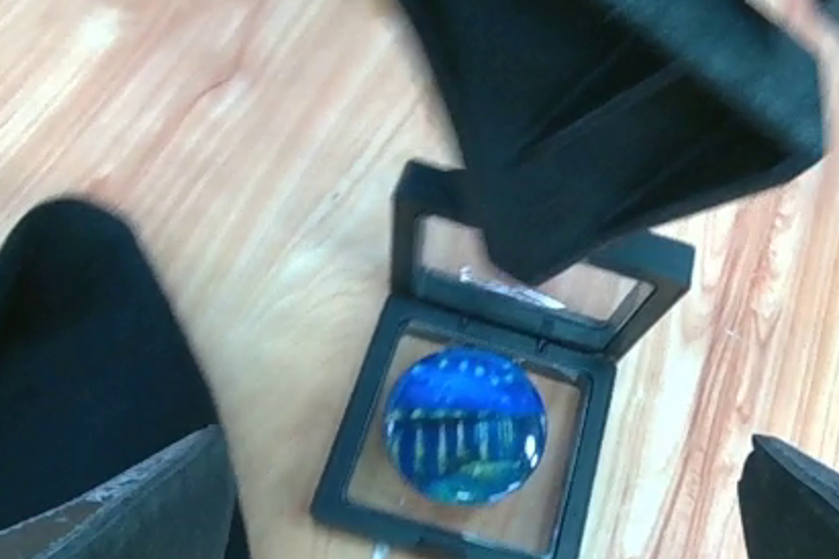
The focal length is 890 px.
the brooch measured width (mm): 43
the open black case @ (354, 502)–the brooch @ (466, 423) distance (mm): 36
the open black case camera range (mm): 228
